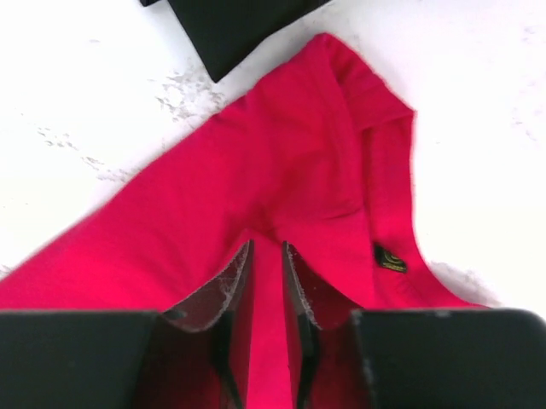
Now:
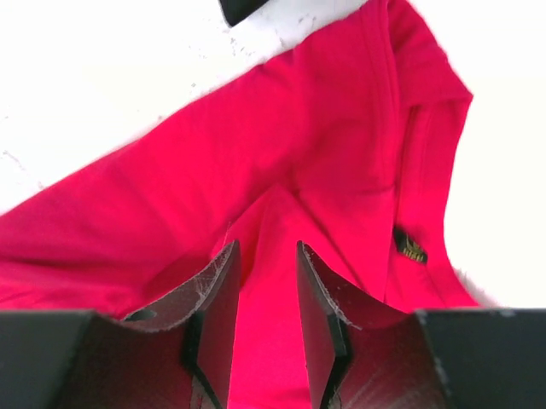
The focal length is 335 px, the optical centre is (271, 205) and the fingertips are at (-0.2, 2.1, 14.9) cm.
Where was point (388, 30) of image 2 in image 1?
[330, 66]
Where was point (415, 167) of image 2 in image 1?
[378, 185]
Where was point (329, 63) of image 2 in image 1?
[283, 104]
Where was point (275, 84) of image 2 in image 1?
[234, 131]
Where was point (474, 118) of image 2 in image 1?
[424, 133]
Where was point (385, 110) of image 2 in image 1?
[343, 138]
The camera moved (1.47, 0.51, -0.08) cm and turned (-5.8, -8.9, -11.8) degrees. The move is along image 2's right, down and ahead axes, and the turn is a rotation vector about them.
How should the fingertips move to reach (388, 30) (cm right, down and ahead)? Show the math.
Same point in image 1: (330, 66)
Lens distortion: small
Without the rotation = (330, 66) rotated by (5.8, 8.9, 11.8) degrees = (424, 39)
Parallax in x = 424 - 388 = 36 px
Pixels from centre = 424 - 271 = 153 px
Depth = (focal length * move right - pixels from centre * move ahead) / parallax = (335 * 1.47 - 153 * (-0.08)) / 36 = (492.45 - (-12.24)) / 36 = 504.69 / 36 = 14.0 cm
Right of the camera = (x - centre x) * depth / focal length = (388 - 271) * 14.0 / 335 = 4.9 cm
Down from the camera = (y - centre y) * depth / focal length = (30 - 205) * 14.0 / 335 = -7.3 cm
From the fingertips = (right, down, depth) - fingertips = (4.9, -7.3, 14.0) - (-0.2, 2.1, 14.9) = (5.1, -9.4, -0.9) cm
Between the fingers? no
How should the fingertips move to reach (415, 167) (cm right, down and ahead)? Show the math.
Same point in image 1: (378, 185)
Lens distortion: small
Without the rotation = (378, 185) rotated by (5.8, 8.9, 11.8) degrees = (445, 178)
Parallax in x = 445 - 415 = 30 px
Pixels from centre = 445 - 271 = 174 px
Depth = (focal length * move right - pixels from centre * move ahead) / parallax = (335 * 1.47 - 174 * (-0.08)) / 30 = (492.45 - (-13.92)) / 30 = 506.37 / 30 = 16.9 cm
Right of the camera = (x - centre x) * depth / focal length = (415 - 271) * 16.9 / 335 = 7.3 cm
Down from the camera = (y - centre y) * depth / focal length = (167 - 205) * 16.9 / 335 = -1.9 cm
From the fingertips = (right, down, depth) - fingertips = (7.3, -1.9, 16.9) - (-0.2, 2.1, 14.9) = (7.5, -4.0, 2.0) cm
Between the fingers? no
